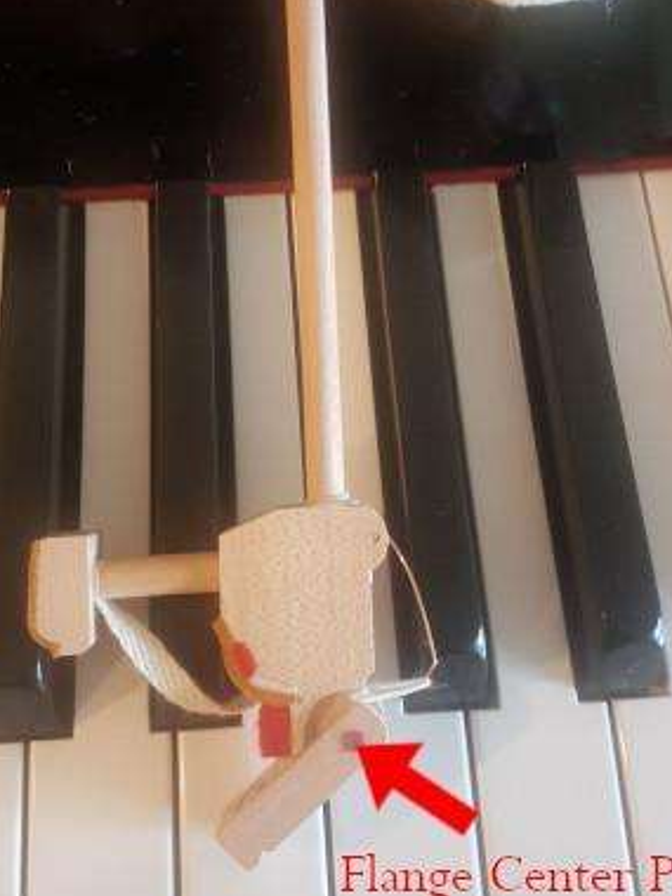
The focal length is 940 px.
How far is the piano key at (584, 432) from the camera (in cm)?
16.5
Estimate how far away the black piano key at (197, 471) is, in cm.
16.2
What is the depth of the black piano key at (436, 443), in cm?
16.4
